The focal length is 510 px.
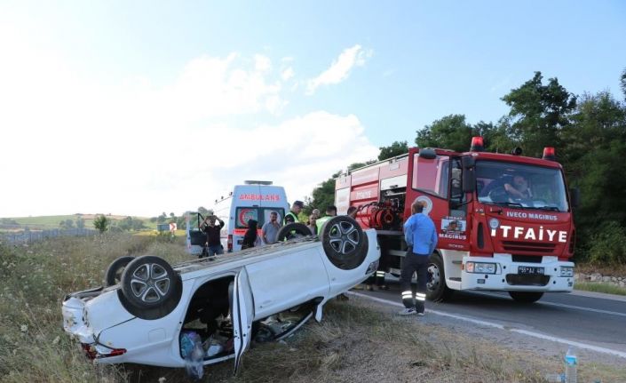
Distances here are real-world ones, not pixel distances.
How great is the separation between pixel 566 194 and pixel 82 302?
25.3 feet

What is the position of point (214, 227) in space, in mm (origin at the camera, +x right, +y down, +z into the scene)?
(-2557, 945, 13320)

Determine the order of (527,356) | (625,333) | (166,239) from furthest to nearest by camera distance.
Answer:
1. (166,239)
2. (625,333)
3. (527,356)

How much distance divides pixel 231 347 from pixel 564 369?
2.95 m

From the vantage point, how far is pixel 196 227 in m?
20.0

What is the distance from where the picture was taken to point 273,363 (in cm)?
490

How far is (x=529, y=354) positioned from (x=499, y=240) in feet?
11.3

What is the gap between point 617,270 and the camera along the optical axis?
1825 centimetres

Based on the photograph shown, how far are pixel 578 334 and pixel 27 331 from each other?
6552 mm

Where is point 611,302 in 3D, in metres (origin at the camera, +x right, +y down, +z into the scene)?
(6.24, 2.32, 10.73)

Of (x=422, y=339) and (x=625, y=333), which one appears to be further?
(x=625, y=333)

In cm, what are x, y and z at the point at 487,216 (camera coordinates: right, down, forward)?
(277, 39, 812)

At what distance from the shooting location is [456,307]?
8367mm

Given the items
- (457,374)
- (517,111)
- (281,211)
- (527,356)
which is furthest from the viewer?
(517,111)

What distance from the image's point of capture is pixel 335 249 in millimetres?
5512

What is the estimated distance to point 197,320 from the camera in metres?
6.00

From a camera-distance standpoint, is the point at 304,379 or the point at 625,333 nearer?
the point at 304,379

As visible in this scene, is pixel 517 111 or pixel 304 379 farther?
pixel 517 111

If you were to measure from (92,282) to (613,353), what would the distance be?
6875 millimetres

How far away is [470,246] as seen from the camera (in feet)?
26.9

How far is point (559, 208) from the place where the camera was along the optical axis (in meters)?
8.55

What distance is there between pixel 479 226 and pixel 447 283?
1.12 m

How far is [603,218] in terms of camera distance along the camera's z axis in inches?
803
